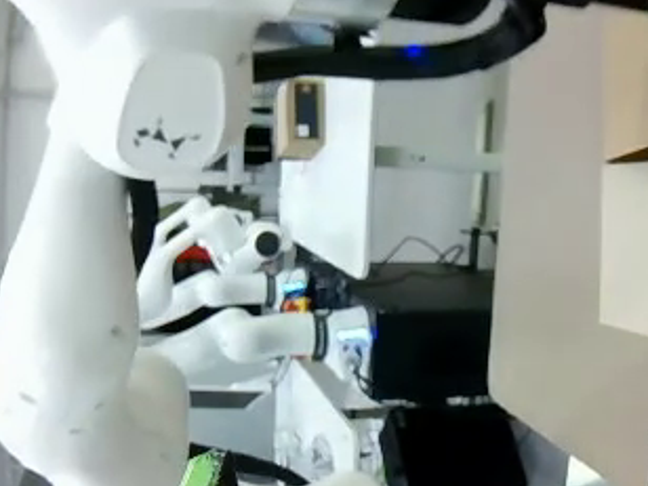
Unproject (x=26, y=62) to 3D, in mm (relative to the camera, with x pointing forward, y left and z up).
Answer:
(5743, 2399, 1446)

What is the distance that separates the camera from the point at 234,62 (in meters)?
0.365

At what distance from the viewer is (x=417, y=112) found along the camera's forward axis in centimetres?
357.1

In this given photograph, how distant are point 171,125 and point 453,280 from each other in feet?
6.724

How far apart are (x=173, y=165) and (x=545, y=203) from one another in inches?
22.25

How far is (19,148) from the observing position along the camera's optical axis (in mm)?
5749

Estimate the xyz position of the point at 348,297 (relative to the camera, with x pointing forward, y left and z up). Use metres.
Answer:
(2.056, -0.064, -0.146)

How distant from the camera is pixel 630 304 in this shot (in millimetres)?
519

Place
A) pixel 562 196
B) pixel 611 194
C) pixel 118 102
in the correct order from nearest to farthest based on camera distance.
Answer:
1. pixel 118 102
2. pixel 611 194
3. pixel 562 196

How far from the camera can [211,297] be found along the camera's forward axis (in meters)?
2.020

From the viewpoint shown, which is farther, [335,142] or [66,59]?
[335,142]

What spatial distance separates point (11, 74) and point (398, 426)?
4.669m

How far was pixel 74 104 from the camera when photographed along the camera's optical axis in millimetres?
373

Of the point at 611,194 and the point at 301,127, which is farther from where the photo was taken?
the point at 301,127

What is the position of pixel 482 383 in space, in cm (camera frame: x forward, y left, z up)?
(200.8, -42.3, -37.9)

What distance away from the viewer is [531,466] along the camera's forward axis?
248.5cm

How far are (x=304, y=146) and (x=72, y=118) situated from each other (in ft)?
5.971

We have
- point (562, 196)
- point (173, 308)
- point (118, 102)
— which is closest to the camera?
point (118, 102)

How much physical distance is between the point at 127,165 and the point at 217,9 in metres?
0.094

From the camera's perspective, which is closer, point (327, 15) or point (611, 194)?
point (327, 15)

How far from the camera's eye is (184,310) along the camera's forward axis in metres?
2.021

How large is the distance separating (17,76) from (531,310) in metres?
5.735

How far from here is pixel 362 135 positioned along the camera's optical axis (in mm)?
1785
